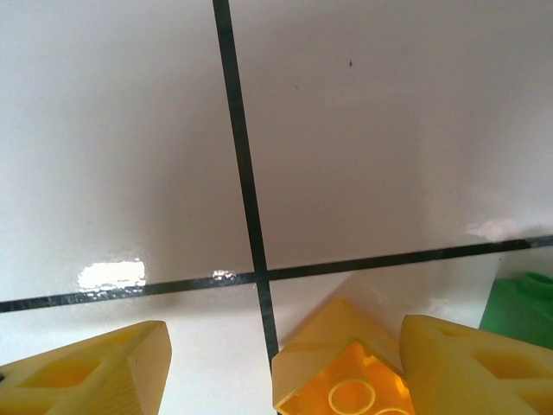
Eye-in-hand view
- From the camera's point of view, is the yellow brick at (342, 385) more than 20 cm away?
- no
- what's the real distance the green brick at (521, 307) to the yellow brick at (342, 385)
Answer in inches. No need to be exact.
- Best guess: 2 in.
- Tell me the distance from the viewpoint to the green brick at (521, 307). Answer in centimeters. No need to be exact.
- Roughly 10 cm from the viewpoint.
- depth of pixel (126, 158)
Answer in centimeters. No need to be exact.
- Roughly 10 cm from the viewpoint.
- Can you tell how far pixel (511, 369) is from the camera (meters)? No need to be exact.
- It's roughly 0.07 m from the lens.
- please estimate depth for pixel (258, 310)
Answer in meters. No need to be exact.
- 0.11 m.
